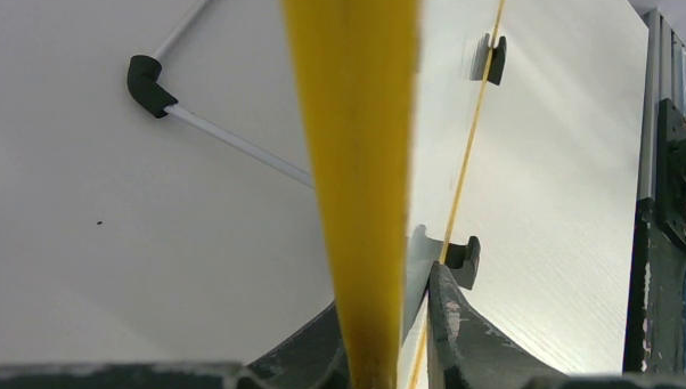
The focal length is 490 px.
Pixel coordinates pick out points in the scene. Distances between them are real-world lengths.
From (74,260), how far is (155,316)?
0.031 m

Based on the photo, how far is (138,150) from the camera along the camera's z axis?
0.645ft

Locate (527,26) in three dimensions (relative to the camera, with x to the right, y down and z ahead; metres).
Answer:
(0.154, -0.140, 0.397)

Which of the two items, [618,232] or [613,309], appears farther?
[618,232]

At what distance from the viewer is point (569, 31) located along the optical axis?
439mm

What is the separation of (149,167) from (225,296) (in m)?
0.056

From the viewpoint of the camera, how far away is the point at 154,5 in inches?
8.72

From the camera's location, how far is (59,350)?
0.529 ft

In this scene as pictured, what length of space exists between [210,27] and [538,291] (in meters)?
0.233

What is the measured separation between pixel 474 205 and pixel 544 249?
0.065 m

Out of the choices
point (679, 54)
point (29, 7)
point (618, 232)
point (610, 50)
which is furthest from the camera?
point (679, 54)

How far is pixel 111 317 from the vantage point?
17.2 cm

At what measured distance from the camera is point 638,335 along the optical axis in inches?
13.05

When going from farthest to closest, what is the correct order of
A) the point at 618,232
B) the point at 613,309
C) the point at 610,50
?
the point at 610,50 → the point at 618,232 → the point at 613,309

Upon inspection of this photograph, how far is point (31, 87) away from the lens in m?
0.185

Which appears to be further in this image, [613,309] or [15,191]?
[613,309]

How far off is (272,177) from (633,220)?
322mm

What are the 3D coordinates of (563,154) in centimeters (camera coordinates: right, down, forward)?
(17.0, -3.1, 36.1)

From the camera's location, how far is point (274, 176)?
0.224 m

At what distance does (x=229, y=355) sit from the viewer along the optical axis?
0.187 meters

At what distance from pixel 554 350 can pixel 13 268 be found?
0.266m

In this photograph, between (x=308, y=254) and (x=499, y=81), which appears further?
(x=499, y=81)

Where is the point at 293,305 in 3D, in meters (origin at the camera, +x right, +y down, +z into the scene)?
(-0.020, 0.046, 0.207)
